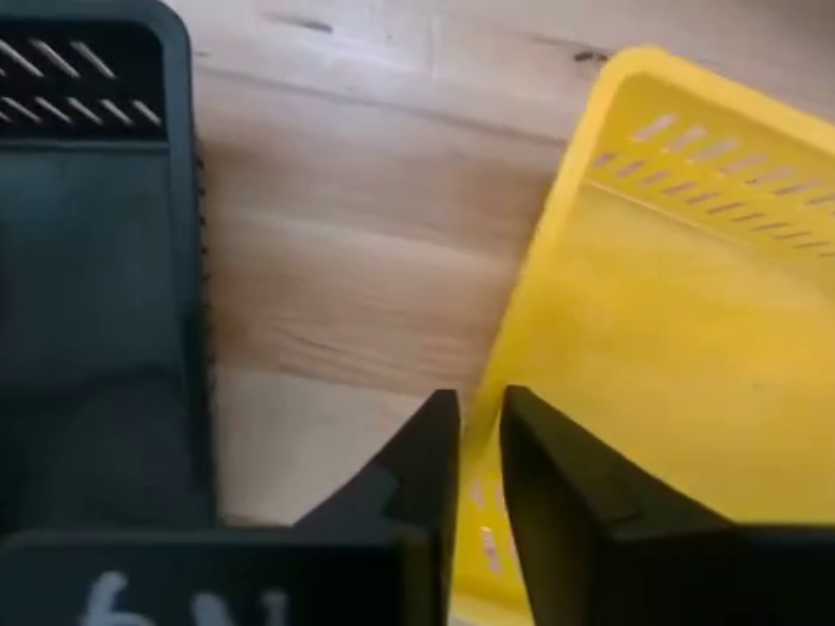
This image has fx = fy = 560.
<question>If I nudge the gripper to the left, will it move away from the yellow basket at (738, 324)?
a) No b) Yes</question>
<answer>b)</answer>
<question>Seen in this image, does the black basket at (39, 425) lie right or left of the gripper?
a) right b) left</question>
<answer>b)</answer>
<question>Left or right: which way does the wooden board at (390, 106) travel to reach the black basket at (39, 425) in this shot?
a) left b) right</question>
<answer>a)</answer>
<question>Gripper should close in on the wooden board at (390, 106). Down or up in the image?
a) up b) down</question>
<answer>a)</answer>
<question>To place the black basket at (39, 425) at the yellow basket at (738, 324), would a person move it down or up in the picture?
a) down b) up</question>
<answer>b)</answer>
